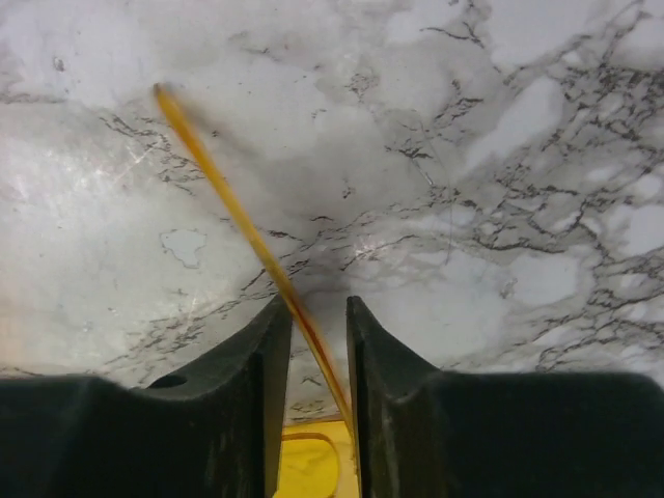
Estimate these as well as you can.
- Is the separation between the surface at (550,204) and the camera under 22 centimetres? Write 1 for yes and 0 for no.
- 1
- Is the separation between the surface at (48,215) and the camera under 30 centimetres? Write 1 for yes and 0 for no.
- 1
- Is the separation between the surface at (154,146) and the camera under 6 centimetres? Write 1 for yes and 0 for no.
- 0
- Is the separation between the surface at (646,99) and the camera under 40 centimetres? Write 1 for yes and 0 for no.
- 1
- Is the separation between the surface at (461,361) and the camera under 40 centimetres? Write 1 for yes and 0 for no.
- 1
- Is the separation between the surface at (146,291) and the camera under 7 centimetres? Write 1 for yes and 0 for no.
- 0
